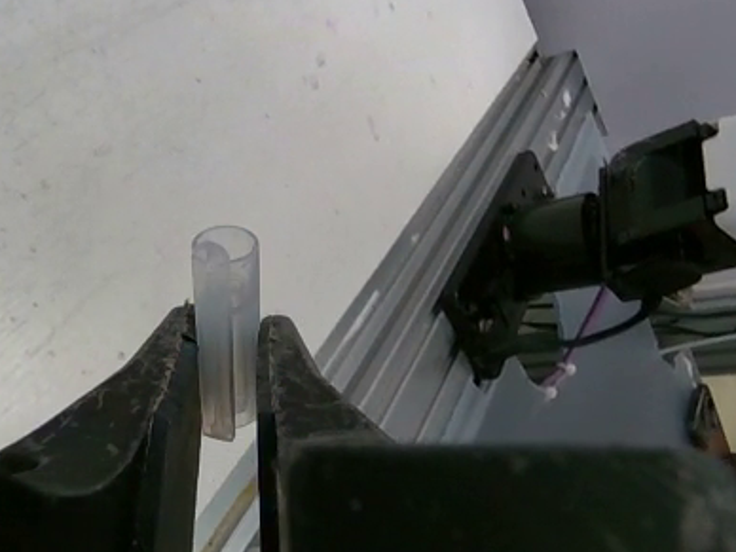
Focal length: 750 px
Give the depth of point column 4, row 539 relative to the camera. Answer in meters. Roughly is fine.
Around 0.04 meters.
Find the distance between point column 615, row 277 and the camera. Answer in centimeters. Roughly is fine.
Around 47 centimeters.
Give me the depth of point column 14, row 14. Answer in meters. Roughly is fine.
Around 0.24 meters.
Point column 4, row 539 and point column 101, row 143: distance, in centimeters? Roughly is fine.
Around 24 centimeters.
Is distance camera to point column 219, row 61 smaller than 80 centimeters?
Yes.
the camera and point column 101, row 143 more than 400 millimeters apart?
No.
